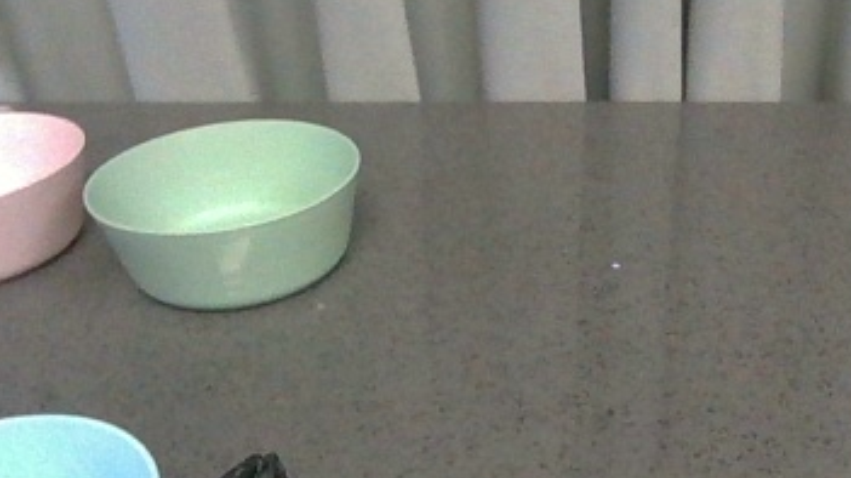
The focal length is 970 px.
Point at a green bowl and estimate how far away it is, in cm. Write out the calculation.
Position in the image: (236, 239)
Edge pixels: (103, 229), (351, 201)
Size in the image = √((351 - 103)² + (229 - 201)²) = 250 px
Real size ≈ 10.1 cm
Distance = focal length · real size / size in the image = 970 · 10.1 / 250 = 39.2 cm
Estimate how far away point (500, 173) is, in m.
0.538
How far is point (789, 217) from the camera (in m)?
0.492
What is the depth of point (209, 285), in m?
0.401
